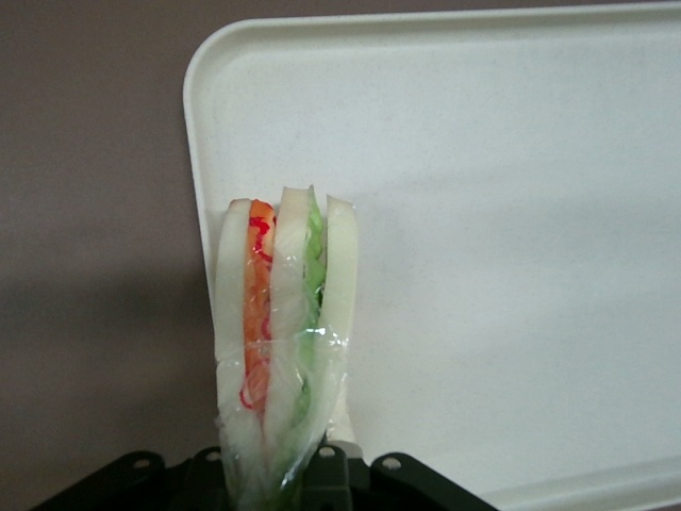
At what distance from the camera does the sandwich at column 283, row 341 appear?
11.6 centimeters from the camera.
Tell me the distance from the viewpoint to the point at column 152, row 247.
The depth is 19.6 centimeters.
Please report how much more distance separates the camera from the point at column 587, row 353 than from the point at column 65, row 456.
Around 3.5 centimeters deeper.
